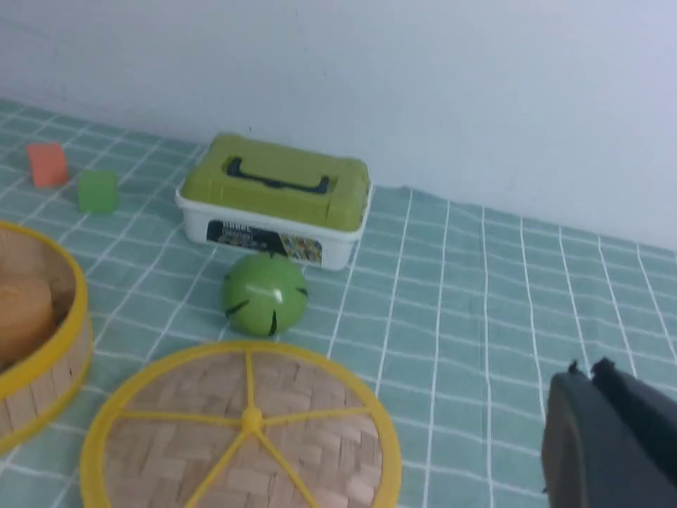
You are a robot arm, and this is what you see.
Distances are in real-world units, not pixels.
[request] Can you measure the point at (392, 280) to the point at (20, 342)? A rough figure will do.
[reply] 34 cm
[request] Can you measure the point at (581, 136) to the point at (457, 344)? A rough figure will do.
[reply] 30 cm
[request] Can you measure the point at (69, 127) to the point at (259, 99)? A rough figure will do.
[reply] 25 cm
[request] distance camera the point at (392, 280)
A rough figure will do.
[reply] 63 cm
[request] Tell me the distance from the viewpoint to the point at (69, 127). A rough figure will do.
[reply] 80 cm
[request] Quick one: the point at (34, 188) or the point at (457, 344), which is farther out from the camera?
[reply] The point at (34, 188)
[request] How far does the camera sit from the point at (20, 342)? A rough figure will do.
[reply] 45 cm
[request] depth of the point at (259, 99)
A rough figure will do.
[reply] 76 cm
